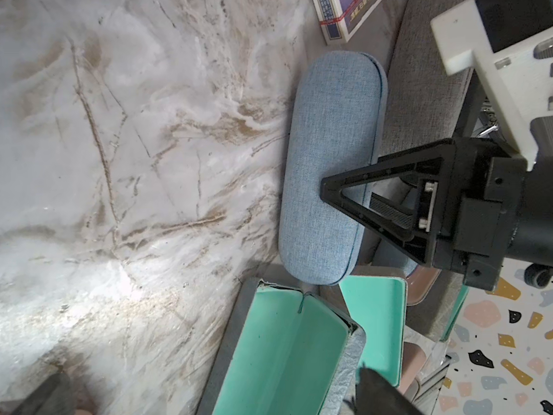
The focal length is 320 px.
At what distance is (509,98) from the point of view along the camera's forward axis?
0.189m

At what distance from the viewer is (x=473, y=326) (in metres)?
0.798

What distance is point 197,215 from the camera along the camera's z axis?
0.699 feet

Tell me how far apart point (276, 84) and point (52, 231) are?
170 mm

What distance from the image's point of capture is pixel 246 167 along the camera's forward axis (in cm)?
23.3

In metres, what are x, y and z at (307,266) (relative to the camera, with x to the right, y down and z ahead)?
(0.021, 0.042, 0.259)

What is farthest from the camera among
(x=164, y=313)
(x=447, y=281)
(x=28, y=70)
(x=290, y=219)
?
(x=447, y=281)

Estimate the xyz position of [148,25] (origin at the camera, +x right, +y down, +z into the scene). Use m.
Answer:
(-0.067, -0.089, 0.158)

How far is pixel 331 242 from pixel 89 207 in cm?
16.7

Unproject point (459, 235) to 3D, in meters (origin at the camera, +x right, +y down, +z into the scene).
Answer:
(0.092, 0.014, 0.190)

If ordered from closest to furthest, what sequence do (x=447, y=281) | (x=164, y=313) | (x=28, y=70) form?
(x=28, y=70) → (x=164, y=313) → (x=447, y=281)

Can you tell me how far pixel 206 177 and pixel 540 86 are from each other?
0.179 m

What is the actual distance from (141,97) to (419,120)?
24.1cm

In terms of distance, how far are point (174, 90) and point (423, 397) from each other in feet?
2.626

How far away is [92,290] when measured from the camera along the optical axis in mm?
173

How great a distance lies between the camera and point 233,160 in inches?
8.79

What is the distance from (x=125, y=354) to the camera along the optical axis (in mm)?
201

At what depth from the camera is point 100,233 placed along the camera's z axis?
0.167m

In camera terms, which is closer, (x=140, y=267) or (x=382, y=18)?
(x=140, y=267)

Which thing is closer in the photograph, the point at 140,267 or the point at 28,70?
the point at 28,70

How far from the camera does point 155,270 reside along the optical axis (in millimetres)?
201

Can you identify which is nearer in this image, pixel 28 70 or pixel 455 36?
pixel 28 70

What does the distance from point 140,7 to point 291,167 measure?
13.9 cm
